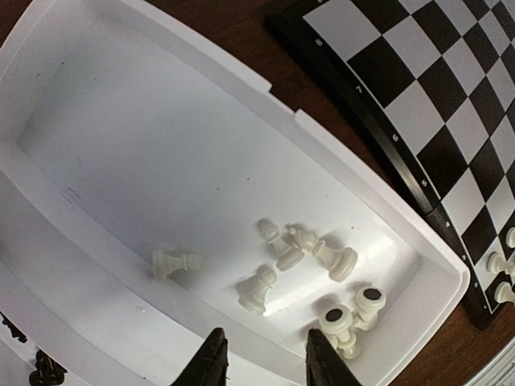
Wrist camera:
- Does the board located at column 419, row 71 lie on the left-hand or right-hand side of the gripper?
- Right, no doubt.
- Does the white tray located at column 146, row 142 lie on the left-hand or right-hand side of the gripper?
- Left, no doubt.
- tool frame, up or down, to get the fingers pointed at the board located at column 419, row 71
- In gripper coordinates, the vertical direction toward the board located at column 419, row 71 is up.
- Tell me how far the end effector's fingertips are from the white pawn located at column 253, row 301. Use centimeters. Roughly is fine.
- Something like 4 centimeters.
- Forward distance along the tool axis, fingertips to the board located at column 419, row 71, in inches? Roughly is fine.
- Something like 3 inches.
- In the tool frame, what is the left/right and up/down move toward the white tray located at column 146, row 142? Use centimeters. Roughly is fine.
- It's 6 centimeters left and 6 centimeters up in the gripper's frame.
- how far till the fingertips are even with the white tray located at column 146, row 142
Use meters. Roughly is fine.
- 0.07 meters forward.
